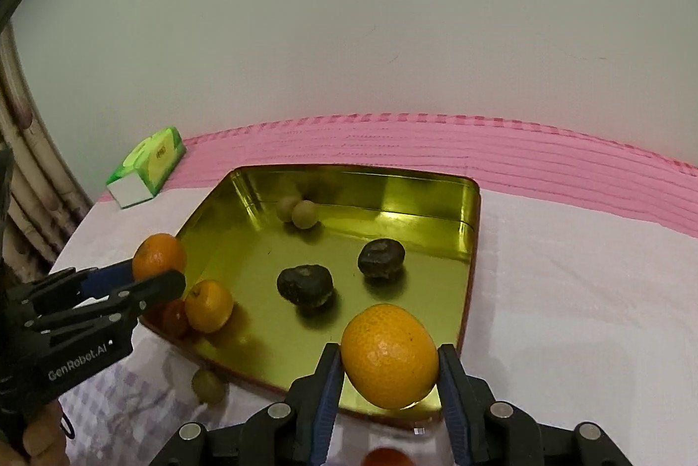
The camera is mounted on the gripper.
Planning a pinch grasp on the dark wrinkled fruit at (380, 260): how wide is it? around 0.032 m
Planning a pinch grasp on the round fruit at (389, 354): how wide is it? around 0.034 m
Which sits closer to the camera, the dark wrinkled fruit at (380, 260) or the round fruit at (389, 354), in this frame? the round fruit
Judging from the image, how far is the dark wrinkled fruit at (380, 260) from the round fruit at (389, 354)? around 0.112 m
